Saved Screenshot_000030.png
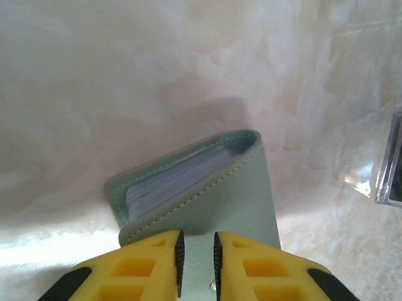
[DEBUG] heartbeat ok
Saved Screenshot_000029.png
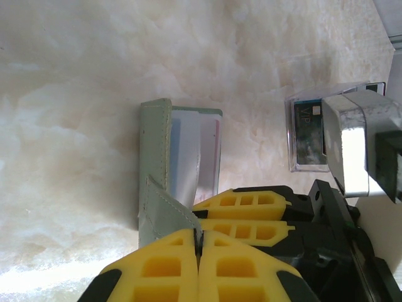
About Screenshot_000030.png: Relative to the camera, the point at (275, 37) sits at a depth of 13 cm.
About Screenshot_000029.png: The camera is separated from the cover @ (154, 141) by 15 cm.
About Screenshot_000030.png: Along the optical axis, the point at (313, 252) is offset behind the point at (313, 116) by 6 cm.
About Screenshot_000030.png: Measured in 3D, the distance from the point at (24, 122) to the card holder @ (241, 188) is 8 cm.
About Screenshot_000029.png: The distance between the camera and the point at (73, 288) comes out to 17 cm.
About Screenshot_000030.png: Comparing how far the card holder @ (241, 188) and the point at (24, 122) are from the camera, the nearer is the point at (24, 122).
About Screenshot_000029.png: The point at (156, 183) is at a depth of 15 cm.
